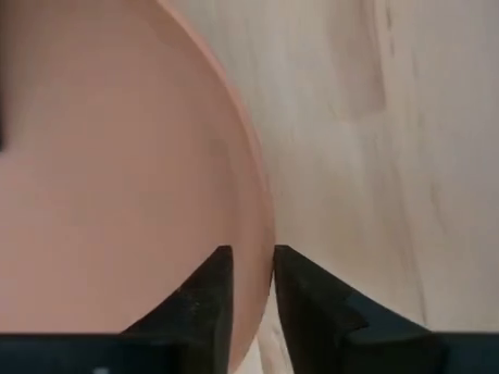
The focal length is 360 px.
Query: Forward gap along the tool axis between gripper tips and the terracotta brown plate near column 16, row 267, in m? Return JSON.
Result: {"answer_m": 0.038}
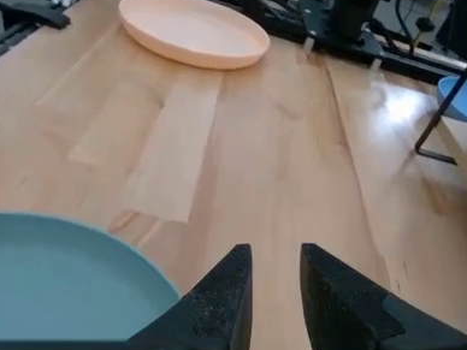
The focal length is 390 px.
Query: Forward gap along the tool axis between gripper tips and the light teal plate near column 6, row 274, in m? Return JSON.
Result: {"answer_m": 0.073}
